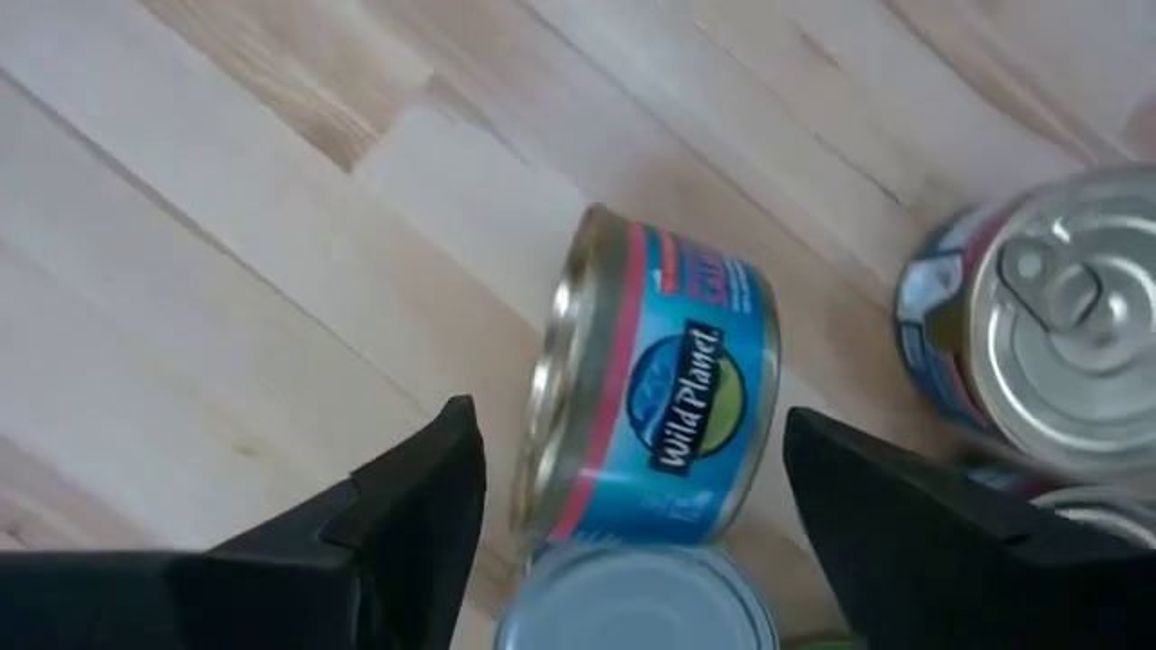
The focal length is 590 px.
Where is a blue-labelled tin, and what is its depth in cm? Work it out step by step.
Pixel: (607, 596)
Endpoints: (515, 595), (757, 595)
Size in the image = 757 − 515 = 242 px
True size ≈ 7.2 cm
Depth = focal length × true size / size in the image = 590 × 7.2 / 242 = 17.6 cm
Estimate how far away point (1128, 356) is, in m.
0.155
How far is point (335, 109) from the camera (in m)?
0.187
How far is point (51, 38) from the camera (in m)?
0.183
